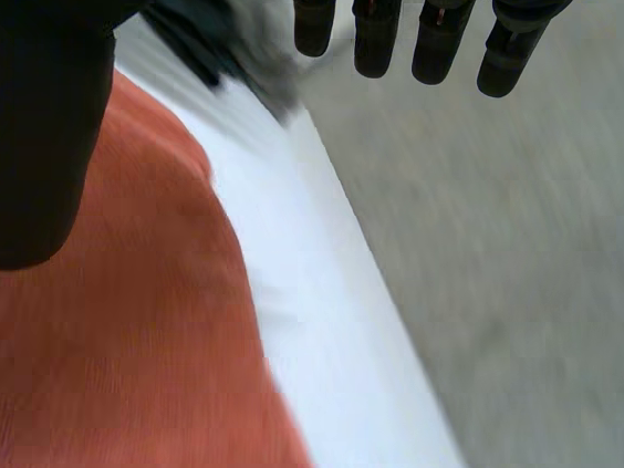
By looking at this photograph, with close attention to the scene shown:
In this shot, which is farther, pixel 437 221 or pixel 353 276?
pixel 437 221

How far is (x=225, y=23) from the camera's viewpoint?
0.459 metres

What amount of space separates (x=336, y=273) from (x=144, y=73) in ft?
0.921

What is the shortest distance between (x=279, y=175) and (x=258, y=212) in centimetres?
11.1

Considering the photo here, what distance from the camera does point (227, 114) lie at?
44.7 cm

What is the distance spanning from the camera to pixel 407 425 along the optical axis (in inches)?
17.43

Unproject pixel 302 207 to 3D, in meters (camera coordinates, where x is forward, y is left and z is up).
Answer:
(0.506, 0.011, 0.031)

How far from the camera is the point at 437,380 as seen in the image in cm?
59.3

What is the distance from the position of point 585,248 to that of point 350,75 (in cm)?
49.4

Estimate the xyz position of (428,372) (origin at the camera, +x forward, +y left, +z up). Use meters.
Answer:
(0.602, -0.159, -0.189)

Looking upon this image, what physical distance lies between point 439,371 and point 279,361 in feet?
1.209

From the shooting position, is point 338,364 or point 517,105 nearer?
point 338,364

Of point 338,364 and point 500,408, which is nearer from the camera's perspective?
point 338,364

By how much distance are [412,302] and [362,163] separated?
0.253 meters

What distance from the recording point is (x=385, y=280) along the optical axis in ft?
2.192

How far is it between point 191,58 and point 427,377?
1.616 feet

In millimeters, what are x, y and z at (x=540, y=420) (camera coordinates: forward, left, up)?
(524, -270, -221)

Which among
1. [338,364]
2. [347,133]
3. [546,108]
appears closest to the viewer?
[338,364]

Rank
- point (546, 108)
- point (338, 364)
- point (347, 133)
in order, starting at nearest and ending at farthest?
point (338, 364) → point (546, 108) → point (347, 133)

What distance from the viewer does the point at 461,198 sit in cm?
64.7

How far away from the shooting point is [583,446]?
49.8 cm

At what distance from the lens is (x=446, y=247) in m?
0.638

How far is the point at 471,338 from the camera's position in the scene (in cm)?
58.7
